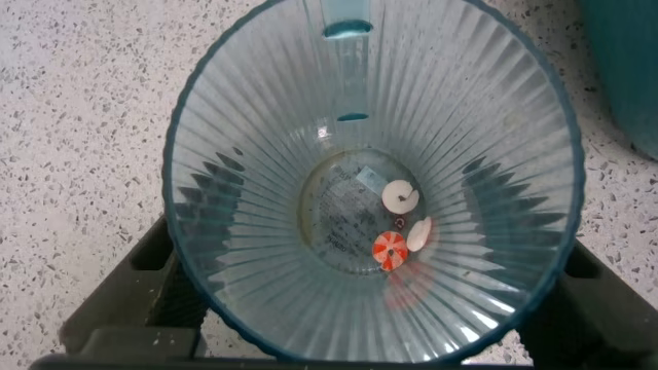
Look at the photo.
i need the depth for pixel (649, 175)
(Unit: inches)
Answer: Around 6.3 in.
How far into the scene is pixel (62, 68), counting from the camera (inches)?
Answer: It's about 8.2 in away.
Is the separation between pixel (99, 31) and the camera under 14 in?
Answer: yes
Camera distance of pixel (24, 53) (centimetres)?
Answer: 21.4 cm or so.
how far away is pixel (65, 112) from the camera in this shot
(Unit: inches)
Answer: The camera is 8.0 in from pixel (65, 112).
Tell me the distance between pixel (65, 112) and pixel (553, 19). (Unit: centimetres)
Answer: ~29.1 cm
